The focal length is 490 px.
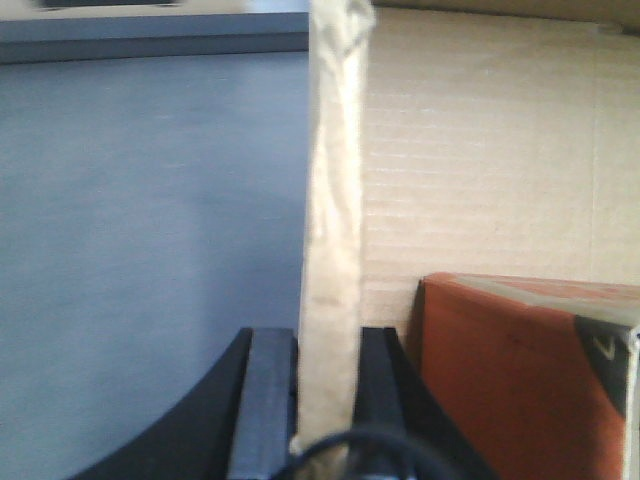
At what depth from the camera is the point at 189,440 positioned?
70mm

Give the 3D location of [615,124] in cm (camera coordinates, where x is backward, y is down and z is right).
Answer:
(-28.3, -5.4, 17.4)

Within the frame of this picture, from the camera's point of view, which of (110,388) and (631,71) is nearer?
(631,71)

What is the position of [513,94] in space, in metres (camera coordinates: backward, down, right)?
(-0.272, -0.068, 0.112)

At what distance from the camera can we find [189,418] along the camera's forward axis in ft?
0.252

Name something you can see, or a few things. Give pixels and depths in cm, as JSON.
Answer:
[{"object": "reddish-brown printed box", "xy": [520, 381], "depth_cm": 14.0}]

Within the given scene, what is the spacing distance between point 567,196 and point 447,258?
78 mm

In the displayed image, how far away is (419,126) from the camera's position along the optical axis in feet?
0.862

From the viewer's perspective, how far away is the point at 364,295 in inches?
10.03

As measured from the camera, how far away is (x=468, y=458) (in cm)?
6.9

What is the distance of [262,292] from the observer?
0.553 meters

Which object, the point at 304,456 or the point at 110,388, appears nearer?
the point at 304,456

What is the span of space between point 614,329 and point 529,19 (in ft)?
0.736

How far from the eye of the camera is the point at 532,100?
0.900ft

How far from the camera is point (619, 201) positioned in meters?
0.281

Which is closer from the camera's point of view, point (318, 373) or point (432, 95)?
point (318, 373)

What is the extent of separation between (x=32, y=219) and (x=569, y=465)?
1.976 feet

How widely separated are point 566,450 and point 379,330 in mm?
61
